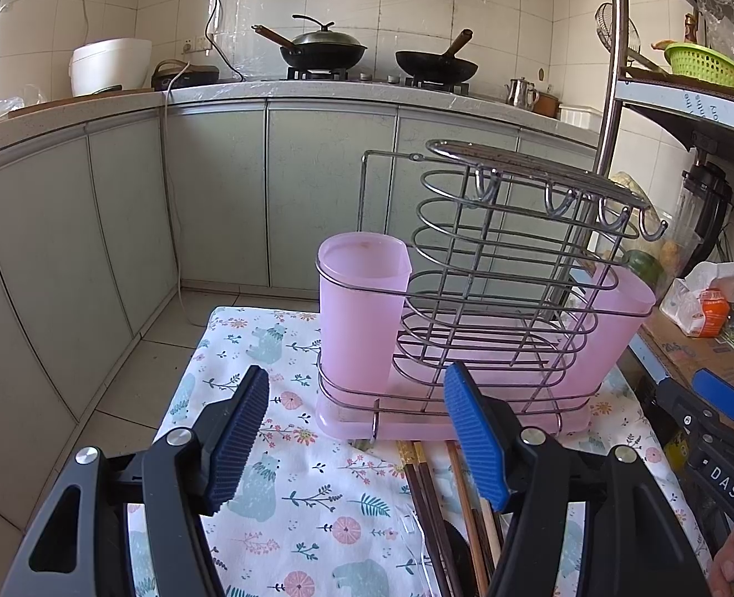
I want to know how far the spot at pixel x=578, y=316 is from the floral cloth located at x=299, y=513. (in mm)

272 mm

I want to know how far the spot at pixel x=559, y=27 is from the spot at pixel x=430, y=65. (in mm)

818 mm

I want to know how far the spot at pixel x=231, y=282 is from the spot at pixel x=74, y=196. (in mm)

707 mm

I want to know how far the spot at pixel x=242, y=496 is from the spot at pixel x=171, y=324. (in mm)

1029 mm

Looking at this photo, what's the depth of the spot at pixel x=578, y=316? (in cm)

24.8 cm

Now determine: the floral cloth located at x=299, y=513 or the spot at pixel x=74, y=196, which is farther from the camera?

the spot at pixel x=74, y=196

